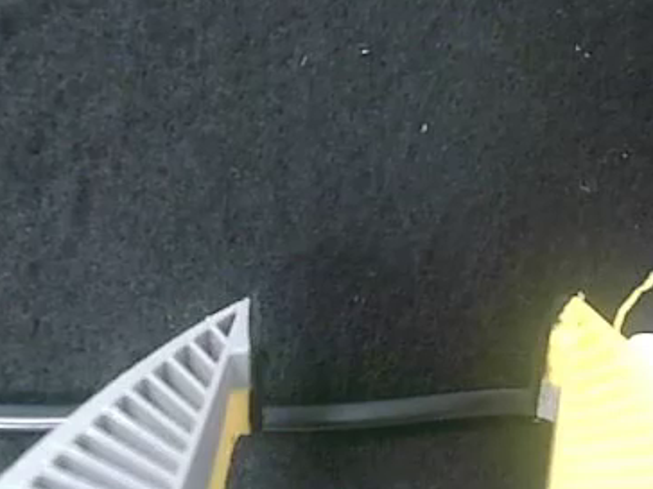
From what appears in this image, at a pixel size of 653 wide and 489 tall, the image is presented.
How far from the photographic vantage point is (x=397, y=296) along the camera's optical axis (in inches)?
5.81

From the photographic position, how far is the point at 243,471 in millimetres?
145

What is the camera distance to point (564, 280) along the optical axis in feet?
0.491

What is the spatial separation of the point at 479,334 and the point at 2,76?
9.7 cm

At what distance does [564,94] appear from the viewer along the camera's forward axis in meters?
0.151

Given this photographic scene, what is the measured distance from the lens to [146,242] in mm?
145

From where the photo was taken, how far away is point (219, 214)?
146mm

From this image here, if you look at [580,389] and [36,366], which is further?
[36,366]

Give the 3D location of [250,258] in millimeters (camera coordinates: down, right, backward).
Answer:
(3, -14, -146)

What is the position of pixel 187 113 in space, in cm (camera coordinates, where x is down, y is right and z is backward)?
(-2.4, -2.5, -14.6)

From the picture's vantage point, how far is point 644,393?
0.342 feet

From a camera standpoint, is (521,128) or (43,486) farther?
(521,128)

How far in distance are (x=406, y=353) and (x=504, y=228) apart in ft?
0.096

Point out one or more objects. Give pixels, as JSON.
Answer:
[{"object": "thin black cable", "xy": [397, 411]}]

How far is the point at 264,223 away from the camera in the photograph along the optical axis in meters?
0.147

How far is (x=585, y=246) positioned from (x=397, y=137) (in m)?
0.040

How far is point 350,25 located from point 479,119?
2.9cm
